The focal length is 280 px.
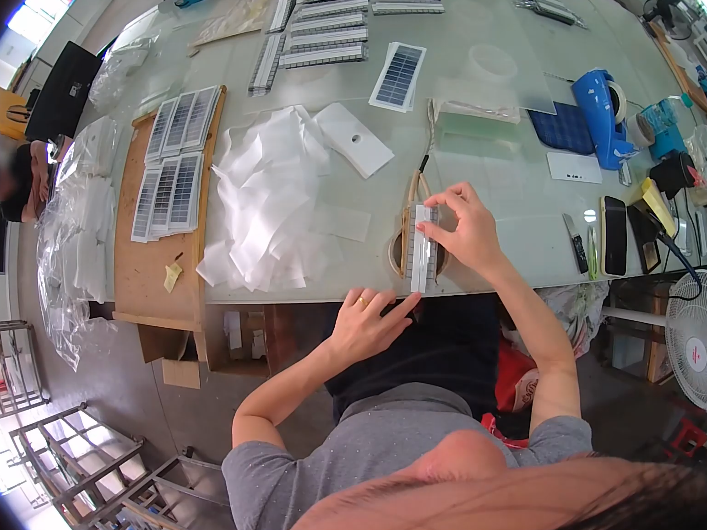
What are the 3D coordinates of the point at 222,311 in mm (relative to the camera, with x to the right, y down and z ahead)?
(-524, 184, 1036)

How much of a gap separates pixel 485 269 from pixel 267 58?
0.487 metres

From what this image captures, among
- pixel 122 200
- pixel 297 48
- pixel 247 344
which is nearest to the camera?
pixel 297 48

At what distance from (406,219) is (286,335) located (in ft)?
2.731

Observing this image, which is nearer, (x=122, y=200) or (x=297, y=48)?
(x=297, y=48)

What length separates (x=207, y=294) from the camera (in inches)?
18.29

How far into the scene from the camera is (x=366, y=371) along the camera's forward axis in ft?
1.620

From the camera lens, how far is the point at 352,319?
38.5 cm

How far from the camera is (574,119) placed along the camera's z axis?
0.410 meters

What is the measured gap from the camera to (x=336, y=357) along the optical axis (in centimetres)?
39.2

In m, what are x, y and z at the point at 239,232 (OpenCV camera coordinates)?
(-0.181, -0.051, 0.421)

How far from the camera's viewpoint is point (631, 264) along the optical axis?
0.384 m

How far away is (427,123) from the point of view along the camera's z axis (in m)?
0.436

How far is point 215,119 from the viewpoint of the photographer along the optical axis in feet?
1.516

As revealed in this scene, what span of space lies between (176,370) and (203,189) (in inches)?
39.48

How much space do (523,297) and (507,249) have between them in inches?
4.52

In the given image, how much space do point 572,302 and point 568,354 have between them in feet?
2.132

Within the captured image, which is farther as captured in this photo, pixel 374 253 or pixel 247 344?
pixel 247 344

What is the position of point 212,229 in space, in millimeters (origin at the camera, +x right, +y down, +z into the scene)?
(-257, -64, 469)

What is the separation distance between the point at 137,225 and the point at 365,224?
17.47 inches

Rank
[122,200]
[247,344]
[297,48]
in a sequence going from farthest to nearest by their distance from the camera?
[247,344] > [122,200] > [297,48]

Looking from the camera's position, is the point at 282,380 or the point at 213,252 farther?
the point at 213,252

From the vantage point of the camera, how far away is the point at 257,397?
380mm
